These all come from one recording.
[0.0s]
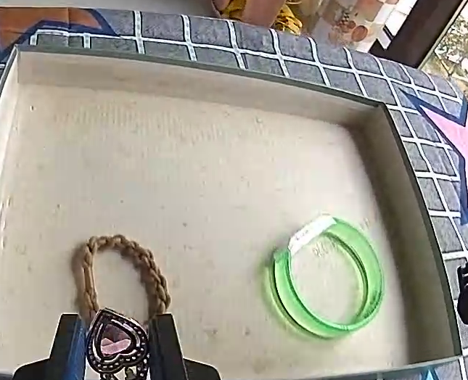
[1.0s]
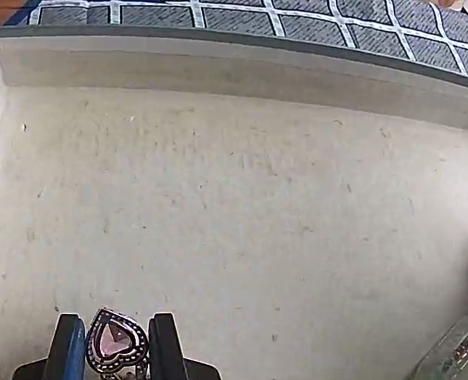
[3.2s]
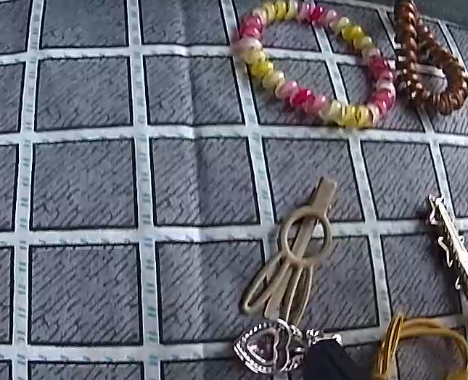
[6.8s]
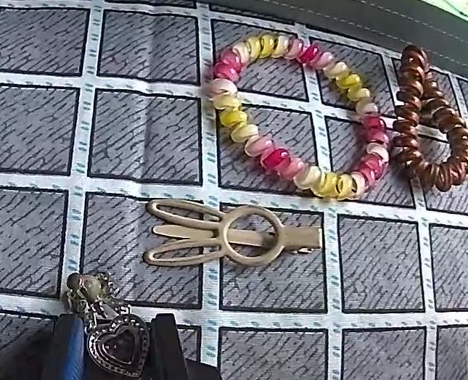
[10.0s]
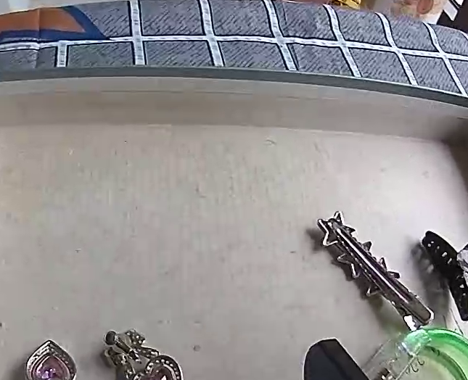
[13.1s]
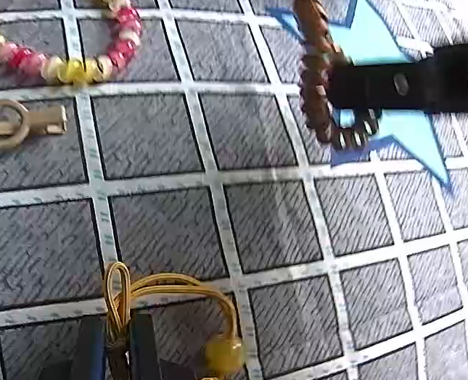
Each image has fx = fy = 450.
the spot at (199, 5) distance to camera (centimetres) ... 19.5
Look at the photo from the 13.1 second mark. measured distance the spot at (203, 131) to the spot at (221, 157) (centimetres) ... 1.2
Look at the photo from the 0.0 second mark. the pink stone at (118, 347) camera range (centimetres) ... 12.2
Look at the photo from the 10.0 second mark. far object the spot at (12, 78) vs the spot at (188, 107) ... spot at (188, 107)
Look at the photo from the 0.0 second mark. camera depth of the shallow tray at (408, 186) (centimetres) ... 32.5
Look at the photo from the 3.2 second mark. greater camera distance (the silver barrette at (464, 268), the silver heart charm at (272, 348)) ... silver barrette
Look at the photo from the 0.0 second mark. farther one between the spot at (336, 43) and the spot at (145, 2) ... spot at (145, 2)
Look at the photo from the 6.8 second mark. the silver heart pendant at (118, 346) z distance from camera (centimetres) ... 11.8
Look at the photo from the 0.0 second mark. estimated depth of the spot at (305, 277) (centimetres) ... 27.4
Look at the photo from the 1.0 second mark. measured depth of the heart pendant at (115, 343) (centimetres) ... 12.9
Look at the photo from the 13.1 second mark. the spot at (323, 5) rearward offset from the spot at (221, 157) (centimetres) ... 6.2
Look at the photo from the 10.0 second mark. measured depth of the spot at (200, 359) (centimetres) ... 15.5
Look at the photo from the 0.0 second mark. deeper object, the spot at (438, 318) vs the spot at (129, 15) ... spot at (129, 15)
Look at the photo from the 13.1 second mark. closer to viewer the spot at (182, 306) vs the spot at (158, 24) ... spot at (182, 306)
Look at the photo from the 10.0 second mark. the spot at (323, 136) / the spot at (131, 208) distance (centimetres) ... 10.4
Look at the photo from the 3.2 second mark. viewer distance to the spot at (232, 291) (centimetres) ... 14.8
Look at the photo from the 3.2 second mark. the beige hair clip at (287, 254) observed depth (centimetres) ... 15.2
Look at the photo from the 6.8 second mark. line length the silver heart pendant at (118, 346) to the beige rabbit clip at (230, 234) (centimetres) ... 4.9
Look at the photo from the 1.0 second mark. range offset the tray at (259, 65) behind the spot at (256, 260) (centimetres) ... 2.5
